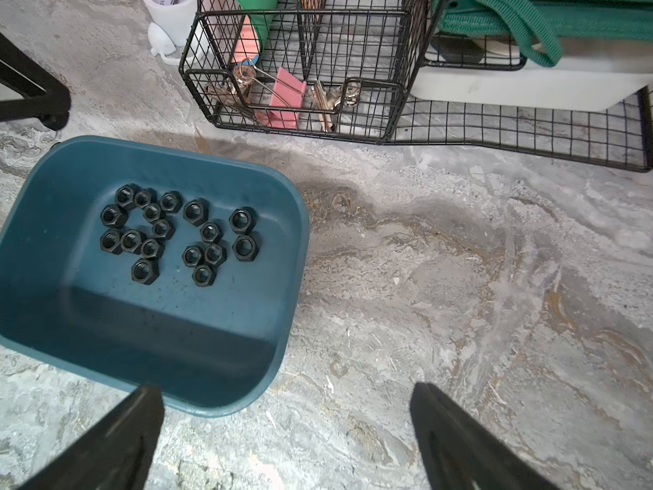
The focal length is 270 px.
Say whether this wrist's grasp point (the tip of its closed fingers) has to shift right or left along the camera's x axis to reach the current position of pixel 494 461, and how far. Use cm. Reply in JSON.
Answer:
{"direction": "right", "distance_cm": 4.9}

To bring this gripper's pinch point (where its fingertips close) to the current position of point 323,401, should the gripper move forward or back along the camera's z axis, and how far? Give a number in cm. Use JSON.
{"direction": "forward", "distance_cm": 13.3}

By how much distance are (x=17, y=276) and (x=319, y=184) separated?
0.905 ft

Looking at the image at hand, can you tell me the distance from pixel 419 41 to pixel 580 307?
9.08 inches

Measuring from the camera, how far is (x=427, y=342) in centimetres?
24.1

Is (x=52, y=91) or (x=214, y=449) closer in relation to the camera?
(x=52, y=91)

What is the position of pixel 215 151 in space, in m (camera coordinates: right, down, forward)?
(-0.122, -0.095, 0.283)

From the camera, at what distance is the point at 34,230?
20.7 centimetres

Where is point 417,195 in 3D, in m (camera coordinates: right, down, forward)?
(0.083, -0.044, 0.272)

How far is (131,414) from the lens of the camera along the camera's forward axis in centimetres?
7.1

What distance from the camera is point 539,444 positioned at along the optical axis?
227mm

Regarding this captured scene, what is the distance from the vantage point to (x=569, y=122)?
0.29m

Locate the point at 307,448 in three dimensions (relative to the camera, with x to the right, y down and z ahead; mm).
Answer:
(-17, 151, 219)

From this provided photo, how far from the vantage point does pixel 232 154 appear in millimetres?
282

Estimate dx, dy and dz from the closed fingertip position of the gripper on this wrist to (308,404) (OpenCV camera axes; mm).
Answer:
(-4, 73, 131)

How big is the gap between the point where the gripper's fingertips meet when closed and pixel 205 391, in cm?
12.6

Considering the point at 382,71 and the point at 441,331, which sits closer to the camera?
the point at 441,331

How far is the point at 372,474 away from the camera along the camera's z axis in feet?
0.71

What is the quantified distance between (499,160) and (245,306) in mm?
269

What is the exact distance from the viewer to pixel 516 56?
0.20 m

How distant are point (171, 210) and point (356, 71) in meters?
0.24

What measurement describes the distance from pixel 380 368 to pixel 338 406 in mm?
45

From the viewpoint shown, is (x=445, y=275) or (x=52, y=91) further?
(x=445, y=275)

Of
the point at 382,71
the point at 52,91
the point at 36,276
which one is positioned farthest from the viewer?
the point at 382,71

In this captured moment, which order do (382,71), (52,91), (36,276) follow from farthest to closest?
1. (382,71)
2. (36,276)
3. (52,91)

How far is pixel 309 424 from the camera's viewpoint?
223 mm

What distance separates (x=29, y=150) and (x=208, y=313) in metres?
0.30
